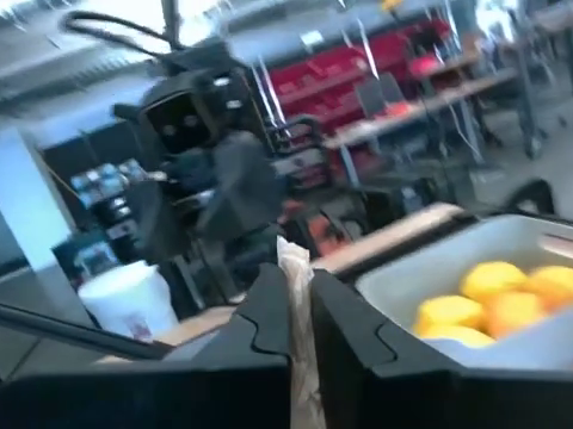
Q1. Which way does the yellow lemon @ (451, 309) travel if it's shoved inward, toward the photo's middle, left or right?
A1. left

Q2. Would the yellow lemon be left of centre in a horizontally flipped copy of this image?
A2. yes

